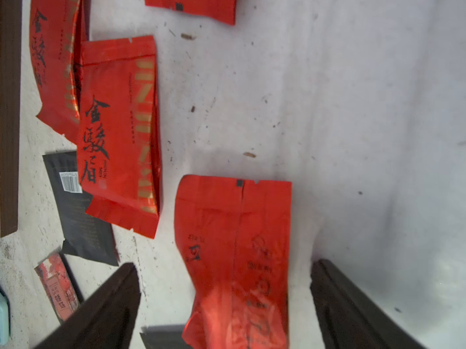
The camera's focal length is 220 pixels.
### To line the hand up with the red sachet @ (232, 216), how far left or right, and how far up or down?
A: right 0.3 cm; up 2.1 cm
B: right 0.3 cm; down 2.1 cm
A

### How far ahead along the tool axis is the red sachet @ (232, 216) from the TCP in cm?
1.0 cm.

